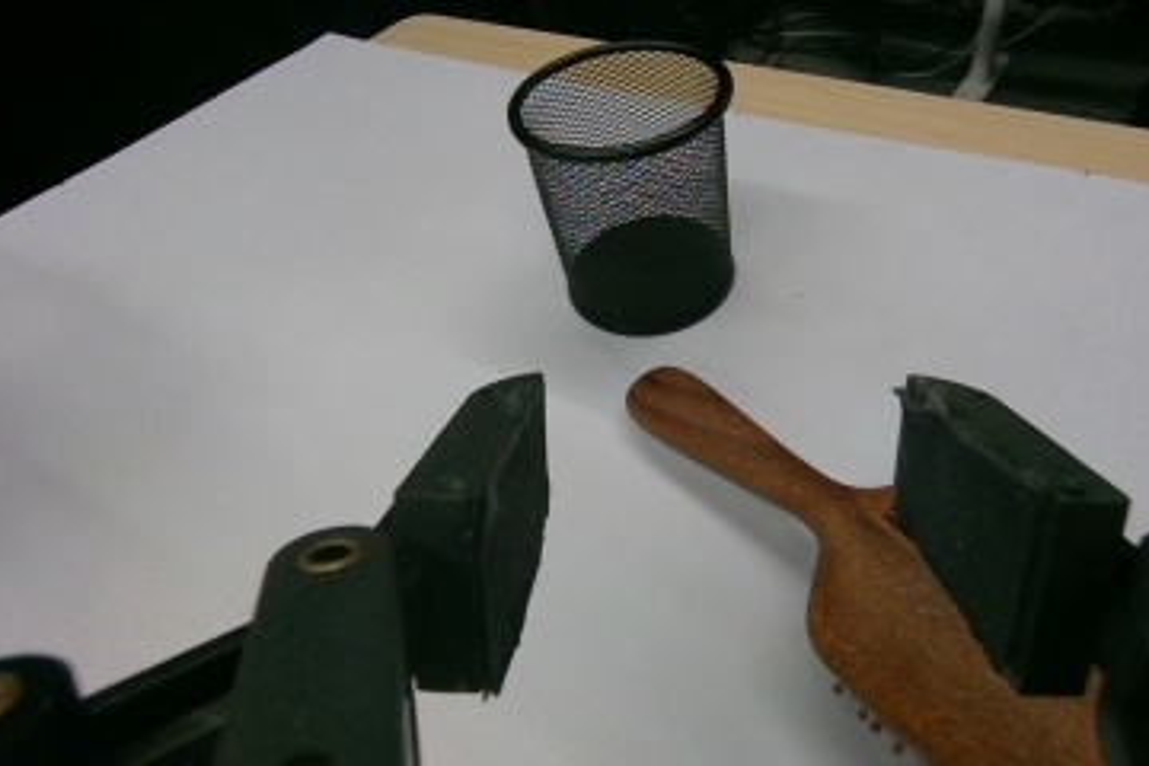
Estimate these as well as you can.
Q: In the camera image, the cup is absent from which side of the brown wooden hairbrush: left or right?
A: right
Q: If the brown wooden hairbrush were spun around to face directly away from the cup, which side of the picture would it be facing, right or left?
A: right
Q: Making a collage where they overlap and the real depth order is kept, which of the brown wooden hairbrush or the cup goes behind?
A: the cup
